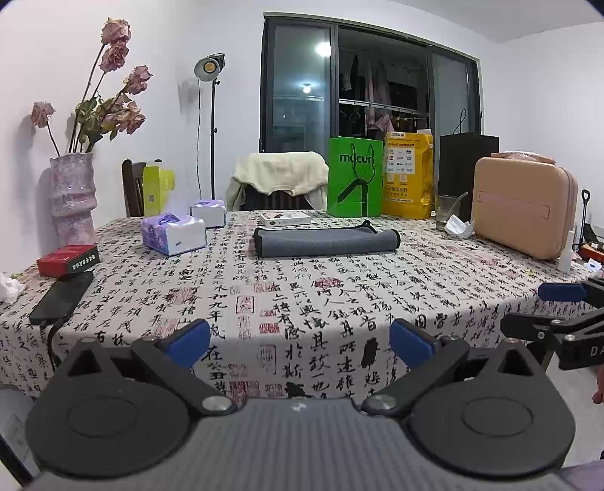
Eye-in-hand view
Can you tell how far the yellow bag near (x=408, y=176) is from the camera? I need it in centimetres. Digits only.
90.2
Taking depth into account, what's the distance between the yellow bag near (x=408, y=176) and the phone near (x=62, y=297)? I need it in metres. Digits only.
0.994
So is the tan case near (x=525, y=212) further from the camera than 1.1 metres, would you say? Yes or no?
no
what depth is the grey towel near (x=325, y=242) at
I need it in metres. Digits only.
0.531
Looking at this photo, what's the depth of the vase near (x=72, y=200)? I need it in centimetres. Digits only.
49.0
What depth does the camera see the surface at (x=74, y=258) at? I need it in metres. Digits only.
0.394
